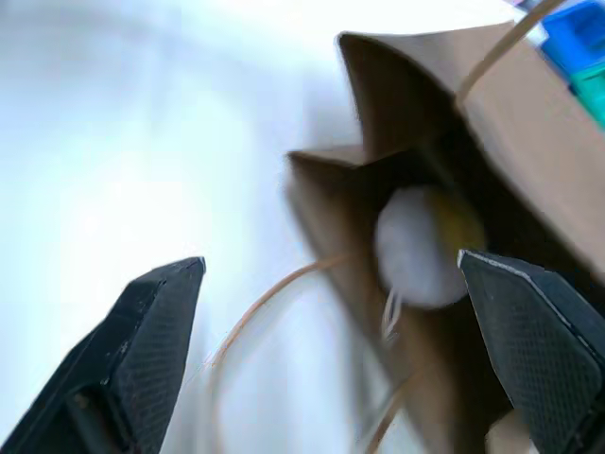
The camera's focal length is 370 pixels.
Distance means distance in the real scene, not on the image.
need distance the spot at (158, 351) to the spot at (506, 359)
7.3 cm.
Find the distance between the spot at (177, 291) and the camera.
8.2 cm.
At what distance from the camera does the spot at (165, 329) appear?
7.5 cm.
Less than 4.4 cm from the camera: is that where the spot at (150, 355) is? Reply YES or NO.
NO.
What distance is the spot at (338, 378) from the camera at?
16.8 cm.
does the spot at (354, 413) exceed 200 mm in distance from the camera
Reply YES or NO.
NO.
